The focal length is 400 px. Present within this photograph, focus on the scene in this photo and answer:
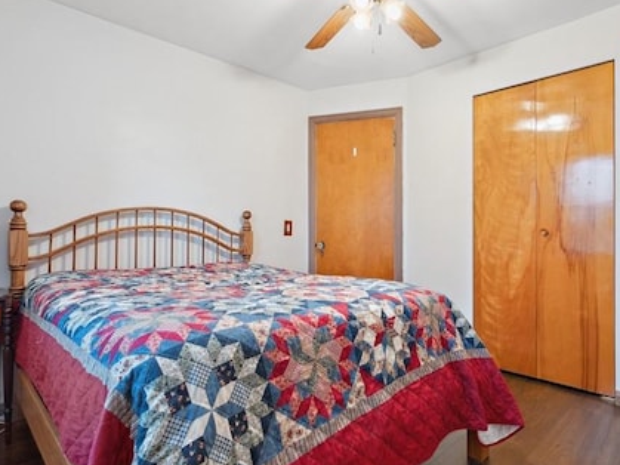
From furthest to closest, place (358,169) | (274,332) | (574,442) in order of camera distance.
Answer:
(358,169), (574,442), (274,332)

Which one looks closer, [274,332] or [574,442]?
[274,332]

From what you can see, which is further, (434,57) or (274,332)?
(434,57)

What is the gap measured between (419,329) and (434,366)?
6.3 inches

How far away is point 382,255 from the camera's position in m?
3.51

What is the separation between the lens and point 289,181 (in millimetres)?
3788

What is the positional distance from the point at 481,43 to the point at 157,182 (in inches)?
98.8

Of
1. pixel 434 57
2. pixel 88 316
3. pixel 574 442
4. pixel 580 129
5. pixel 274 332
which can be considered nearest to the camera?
pixel 274 332

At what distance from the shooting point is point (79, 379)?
1335 millimetres

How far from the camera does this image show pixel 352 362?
52.3 inches

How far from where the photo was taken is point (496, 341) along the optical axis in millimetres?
2811

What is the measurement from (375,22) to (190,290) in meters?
2.00

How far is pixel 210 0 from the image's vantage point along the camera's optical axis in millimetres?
2474

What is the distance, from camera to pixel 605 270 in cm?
222

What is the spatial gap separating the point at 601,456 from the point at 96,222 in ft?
9.98

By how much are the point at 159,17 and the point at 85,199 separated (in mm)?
1230

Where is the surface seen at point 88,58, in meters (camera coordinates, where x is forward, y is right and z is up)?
(2.72, -1.34, 1.08)

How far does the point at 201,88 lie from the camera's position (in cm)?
321

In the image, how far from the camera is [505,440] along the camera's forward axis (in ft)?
5.66

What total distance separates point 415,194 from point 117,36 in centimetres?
239

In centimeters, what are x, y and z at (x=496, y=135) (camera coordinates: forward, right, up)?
(278, 139, 72)

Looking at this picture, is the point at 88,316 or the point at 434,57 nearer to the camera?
the point at 88,316

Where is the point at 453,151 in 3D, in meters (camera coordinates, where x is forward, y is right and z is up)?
(3.07, 1.16, 0.65)
